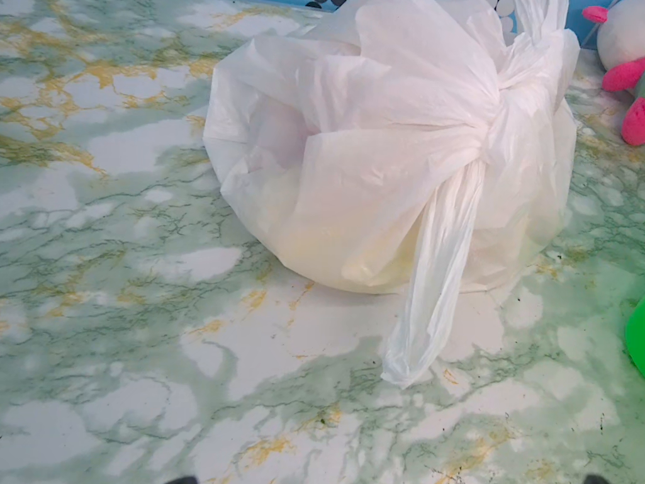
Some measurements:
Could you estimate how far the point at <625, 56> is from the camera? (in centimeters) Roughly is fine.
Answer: 43 cm
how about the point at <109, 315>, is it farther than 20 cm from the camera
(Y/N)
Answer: Y
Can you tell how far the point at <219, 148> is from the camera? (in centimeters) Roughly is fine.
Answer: 34 cm
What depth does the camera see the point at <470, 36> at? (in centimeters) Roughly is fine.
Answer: 24 cm
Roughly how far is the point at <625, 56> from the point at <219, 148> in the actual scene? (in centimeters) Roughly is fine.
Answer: 45 cm
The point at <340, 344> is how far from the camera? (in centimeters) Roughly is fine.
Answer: 29 cm
